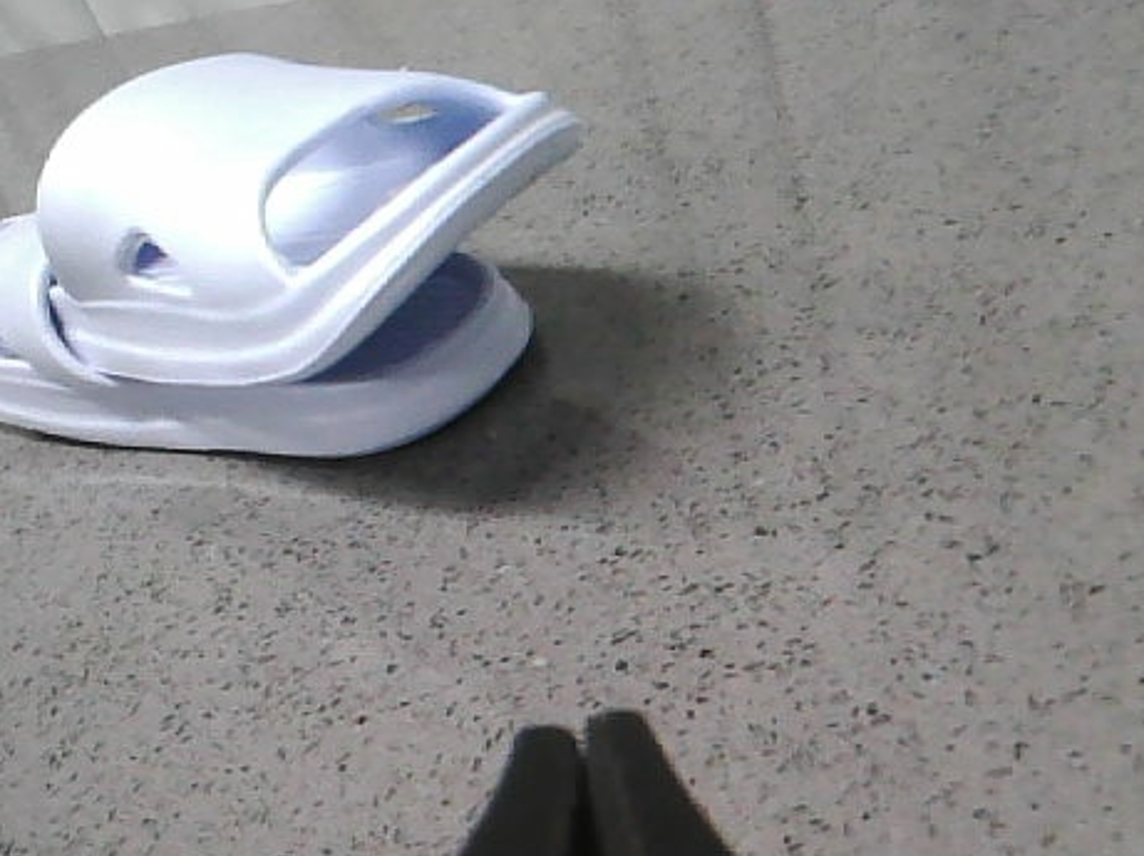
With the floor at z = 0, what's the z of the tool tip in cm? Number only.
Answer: 8.5
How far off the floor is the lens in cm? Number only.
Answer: 18.0
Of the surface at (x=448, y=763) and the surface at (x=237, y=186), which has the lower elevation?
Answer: surface at (x=448, y=763)
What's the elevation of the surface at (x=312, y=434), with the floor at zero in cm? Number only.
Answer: 1.6
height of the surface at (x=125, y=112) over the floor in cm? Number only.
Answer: 10.0
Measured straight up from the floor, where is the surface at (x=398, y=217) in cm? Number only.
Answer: 7.6
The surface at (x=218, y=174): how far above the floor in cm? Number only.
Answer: 9.0
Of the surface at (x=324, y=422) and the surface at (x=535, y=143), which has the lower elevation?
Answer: surface at (x=324, y=422)
